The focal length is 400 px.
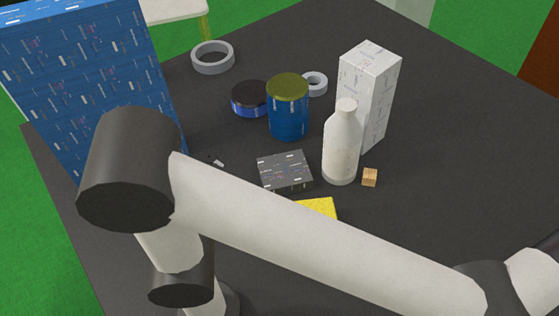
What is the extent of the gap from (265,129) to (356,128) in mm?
228

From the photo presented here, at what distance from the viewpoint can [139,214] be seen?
0.923 feet

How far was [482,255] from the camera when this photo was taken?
0.591 meters

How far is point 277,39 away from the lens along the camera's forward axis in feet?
3.155

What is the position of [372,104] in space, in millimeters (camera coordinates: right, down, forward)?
(146, -84, 630)

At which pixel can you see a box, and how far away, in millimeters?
[285,172], 673 millimeters

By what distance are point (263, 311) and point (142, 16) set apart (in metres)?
0.427

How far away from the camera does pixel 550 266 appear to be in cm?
33.6

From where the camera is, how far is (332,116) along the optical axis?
60.5cm

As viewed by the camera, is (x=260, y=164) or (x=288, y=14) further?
(x=288, y=14)

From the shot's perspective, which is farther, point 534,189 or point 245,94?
point 245,94

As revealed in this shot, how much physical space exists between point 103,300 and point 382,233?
0.421m

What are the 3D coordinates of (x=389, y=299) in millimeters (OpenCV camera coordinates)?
(84, 108, 306)

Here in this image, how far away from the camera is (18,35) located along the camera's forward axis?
0.479m

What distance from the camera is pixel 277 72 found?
2.900 ft

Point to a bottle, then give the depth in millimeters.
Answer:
(342, 143), 601 millimeters

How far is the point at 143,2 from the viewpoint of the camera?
1.849 meters

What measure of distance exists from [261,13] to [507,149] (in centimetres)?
216.0

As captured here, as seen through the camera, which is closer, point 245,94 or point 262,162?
point 262,162
